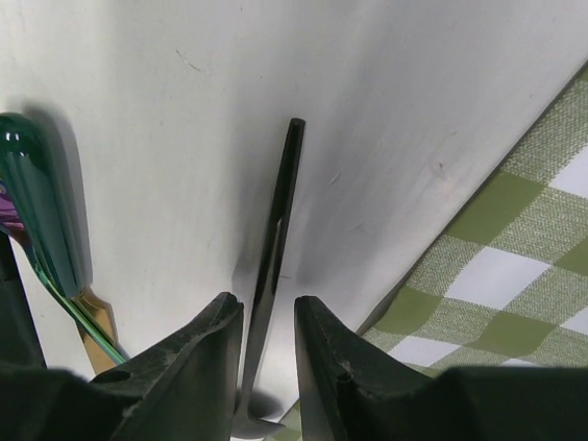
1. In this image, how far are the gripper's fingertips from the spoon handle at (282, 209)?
About 4.1 cm
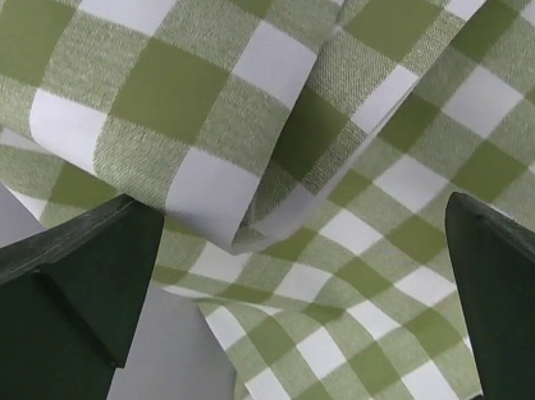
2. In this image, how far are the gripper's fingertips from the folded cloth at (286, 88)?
About 3.4 cm
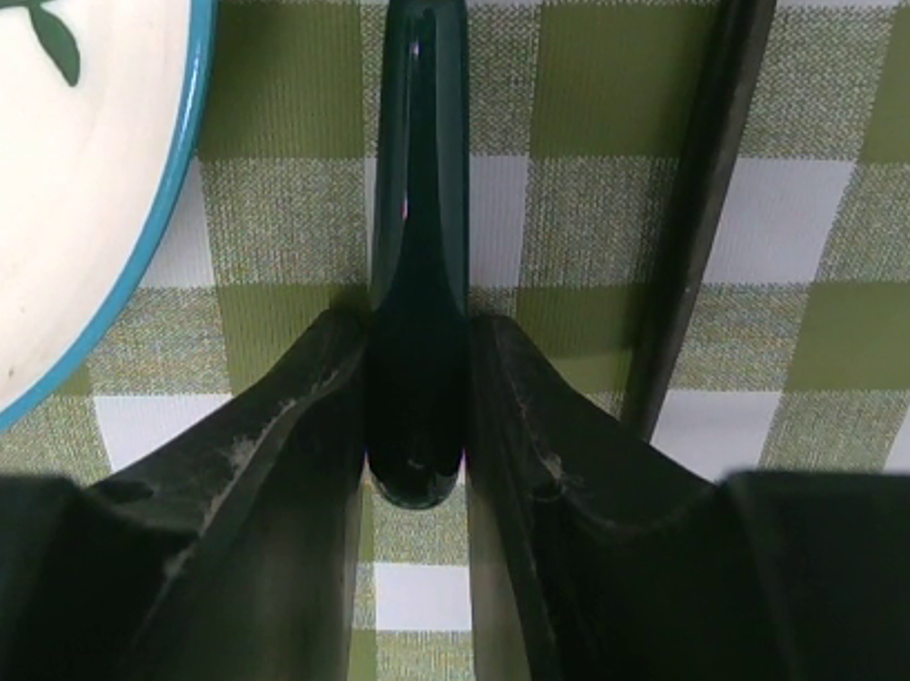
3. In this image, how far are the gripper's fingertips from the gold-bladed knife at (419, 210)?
About 3.8 cm
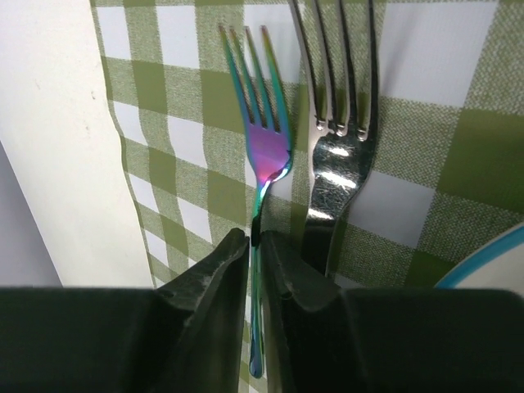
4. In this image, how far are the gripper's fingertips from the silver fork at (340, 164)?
About 5.7 cm
